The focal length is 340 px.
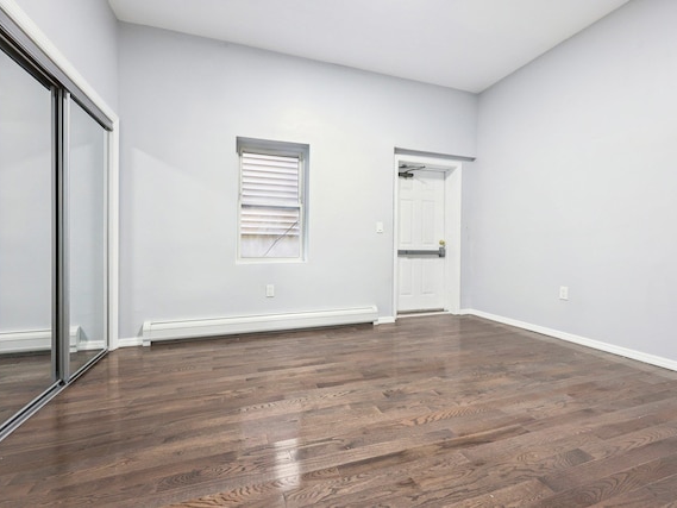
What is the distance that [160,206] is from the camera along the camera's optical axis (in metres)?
3.20

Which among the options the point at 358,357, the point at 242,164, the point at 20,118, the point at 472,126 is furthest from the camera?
the point at 472,126

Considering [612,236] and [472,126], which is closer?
[612,236]

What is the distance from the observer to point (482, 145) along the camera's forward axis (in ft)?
14.4

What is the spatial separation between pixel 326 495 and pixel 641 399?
6.81 ft

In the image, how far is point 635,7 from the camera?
2.73 meters

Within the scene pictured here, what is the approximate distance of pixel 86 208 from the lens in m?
2.54

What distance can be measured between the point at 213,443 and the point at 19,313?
1.26 m

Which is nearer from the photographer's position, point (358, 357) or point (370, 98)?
point (358, 357)

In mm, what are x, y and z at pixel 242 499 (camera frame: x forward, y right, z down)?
(1219, -347, 885)

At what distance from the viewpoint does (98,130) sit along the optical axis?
2766 millimetres

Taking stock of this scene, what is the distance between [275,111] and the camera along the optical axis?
11.7 feet

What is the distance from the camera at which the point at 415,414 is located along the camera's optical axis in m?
1.84

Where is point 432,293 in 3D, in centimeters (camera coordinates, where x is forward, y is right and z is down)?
(460, 129, 54)

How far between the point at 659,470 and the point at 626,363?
1.58 meters

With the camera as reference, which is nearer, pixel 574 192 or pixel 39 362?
pixel 39 362

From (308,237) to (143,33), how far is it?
2.44 meters

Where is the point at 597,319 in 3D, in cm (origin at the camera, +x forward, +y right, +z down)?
(304, 237, 60)

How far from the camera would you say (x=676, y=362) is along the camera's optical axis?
2.49 meters

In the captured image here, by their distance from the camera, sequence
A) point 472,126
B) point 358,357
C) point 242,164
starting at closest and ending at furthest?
point 358,357 → point 242,164 → point 472,126

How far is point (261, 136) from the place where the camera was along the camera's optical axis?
3.50 metres

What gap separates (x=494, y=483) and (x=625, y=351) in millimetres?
2369

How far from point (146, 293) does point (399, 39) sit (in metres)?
3.46
